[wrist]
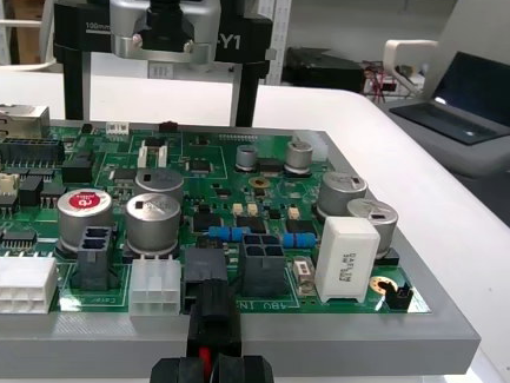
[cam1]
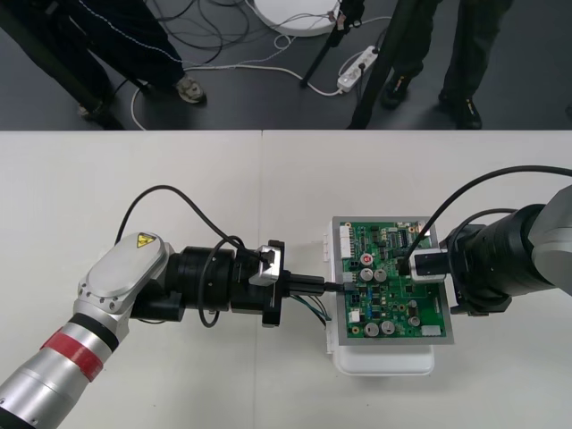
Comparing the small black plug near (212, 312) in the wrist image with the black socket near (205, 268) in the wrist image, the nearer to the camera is the small black plug.
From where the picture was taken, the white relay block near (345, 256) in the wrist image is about 0.13 m away.
